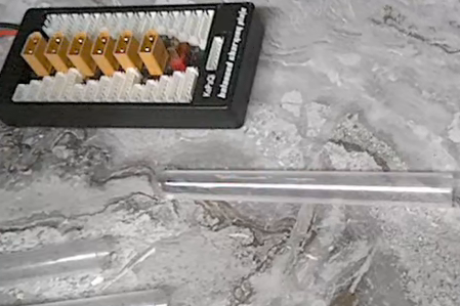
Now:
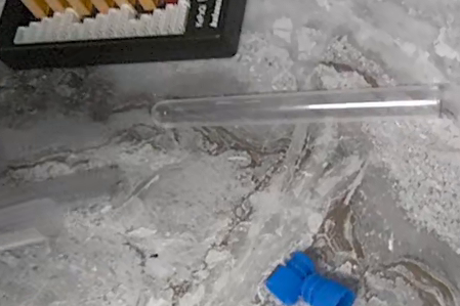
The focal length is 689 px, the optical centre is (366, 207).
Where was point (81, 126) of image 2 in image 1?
[76, 191]
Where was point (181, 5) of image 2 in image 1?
[189, 73]
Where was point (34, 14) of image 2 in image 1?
[35, 72]
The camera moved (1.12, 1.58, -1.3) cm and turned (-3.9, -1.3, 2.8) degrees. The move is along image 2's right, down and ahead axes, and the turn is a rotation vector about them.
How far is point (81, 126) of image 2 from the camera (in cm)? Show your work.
In image 1: (76, 191)
Lens distortion: small, but non-square pixels can throw off triangulation
Depth by eye: about 37.7 cm
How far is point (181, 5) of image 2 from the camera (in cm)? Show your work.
In image 1: (189, 73)
Lens distortion: small, but non-square pixels can throw off triangulation
Depth by eye: about 37.6 cm
